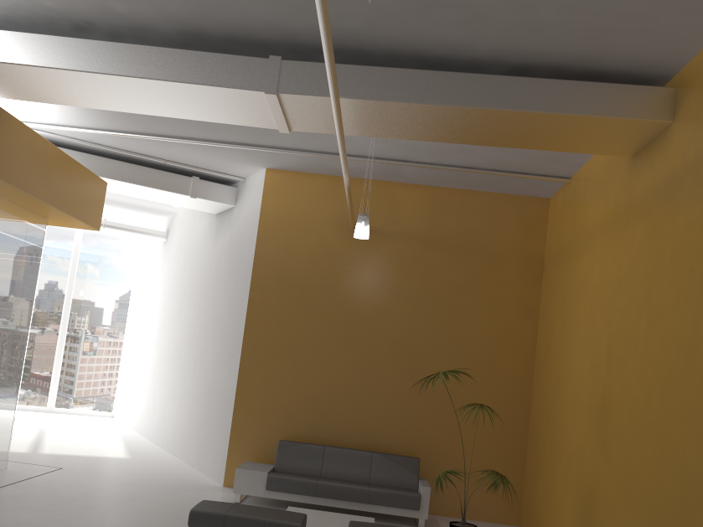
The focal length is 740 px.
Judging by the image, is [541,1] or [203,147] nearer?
[541,1]

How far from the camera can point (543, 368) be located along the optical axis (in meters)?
9.65

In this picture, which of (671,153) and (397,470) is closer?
(671,153)

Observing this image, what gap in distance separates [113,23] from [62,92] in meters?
0.97

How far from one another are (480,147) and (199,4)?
12.8ft

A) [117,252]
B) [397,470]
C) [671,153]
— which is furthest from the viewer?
[117,252]

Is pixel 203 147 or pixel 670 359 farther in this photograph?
pixel 203 147

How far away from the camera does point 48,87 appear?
6863 mm

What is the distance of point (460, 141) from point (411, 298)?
145 inches

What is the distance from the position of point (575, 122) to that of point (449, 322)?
4476mm

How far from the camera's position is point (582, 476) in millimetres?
7376

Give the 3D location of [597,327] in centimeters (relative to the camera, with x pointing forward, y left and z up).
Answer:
(752, -247, -64)

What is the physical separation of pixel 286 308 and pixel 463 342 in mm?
2495

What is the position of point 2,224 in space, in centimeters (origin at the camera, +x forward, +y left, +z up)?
(867, 411, 45)

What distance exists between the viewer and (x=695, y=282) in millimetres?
5303

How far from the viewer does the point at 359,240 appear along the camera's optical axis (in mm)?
10495

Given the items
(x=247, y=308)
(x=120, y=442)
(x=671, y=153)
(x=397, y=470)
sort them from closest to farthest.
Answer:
(x=671, y=153) < (x=397, y=470) < (x=247, y=308) < (x=120, y=442)

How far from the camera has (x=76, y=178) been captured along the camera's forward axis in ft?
30.9

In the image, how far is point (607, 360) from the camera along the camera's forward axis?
7063 mm

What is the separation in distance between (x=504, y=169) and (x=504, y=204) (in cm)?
120

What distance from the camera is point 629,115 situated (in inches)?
242

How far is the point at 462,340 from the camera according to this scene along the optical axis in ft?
33.6

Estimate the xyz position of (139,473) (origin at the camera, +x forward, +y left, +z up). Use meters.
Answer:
(10.24, 2.96, -2.94)
